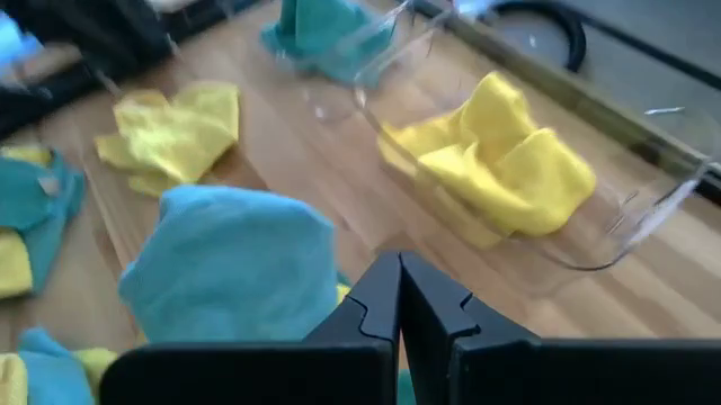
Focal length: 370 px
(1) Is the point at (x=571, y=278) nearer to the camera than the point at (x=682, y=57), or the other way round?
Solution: The point at (x=571, y=278).
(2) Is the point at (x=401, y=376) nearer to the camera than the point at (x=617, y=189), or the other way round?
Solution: The point at (x=401, y=376).
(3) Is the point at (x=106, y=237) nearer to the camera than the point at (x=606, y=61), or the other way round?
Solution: The point at (x=106, y=237).
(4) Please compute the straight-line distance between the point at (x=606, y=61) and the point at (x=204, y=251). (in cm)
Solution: 188.1 cm.
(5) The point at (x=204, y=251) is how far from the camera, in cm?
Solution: 26.7 cm.
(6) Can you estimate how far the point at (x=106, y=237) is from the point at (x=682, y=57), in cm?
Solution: 209.9 cm.
